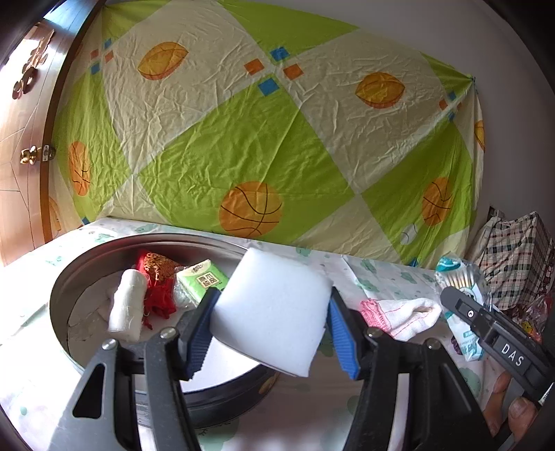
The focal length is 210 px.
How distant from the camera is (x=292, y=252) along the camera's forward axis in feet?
1.660

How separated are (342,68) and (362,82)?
0.061 meters

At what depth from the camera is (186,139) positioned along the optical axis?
419 millimetres

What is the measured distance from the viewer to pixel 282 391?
16.0 cm

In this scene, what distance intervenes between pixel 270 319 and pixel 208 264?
0.179 metres

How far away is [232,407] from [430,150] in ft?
2.238

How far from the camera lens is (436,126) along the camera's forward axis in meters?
0.406

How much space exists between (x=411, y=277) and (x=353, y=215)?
0.787ft

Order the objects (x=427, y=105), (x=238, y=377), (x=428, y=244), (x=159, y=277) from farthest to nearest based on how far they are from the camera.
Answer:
1. (x=428, y=244)
2. (x=427, y=105)
3. (x=159, y=277)
4. (x=238, y=377)

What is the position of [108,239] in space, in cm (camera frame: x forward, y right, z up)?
(37.5, -36.6, -0.4)

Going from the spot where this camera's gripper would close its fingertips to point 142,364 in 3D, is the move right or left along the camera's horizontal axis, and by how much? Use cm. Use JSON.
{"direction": "left", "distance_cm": 5.0}

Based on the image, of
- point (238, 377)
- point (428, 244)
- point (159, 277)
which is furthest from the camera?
point (428, 244)

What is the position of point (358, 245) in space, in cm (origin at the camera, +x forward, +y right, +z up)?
(54.8, 23.8, -2.2)

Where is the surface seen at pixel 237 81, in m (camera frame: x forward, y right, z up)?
(0.378, -0.076, 0.349)

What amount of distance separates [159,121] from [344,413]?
0.608 m

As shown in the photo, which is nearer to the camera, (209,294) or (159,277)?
(209,294)

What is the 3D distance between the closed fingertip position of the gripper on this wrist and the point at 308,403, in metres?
0.124

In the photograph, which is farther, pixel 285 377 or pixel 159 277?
pixel 159 277

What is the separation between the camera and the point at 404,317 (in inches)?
9.20

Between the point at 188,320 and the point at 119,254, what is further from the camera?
the point at 119,254

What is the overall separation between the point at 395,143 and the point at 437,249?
1.236 feet

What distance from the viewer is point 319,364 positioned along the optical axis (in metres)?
0.198

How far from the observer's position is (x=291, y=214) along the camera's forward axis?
49.9 cm

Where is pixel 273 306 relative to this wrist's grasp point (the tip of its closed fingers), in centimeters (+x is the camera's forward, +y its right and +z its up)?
(-3.3, 0.1, 0.2)

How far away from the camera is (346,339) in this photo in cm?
7.7

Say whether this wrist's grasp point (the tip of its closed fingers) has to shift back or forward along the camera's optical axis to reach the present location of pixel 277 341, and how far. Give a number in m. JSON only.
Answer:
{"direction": "back", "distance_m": 0.043}

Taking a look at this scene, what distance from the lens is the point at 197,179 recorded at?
45.3 cm
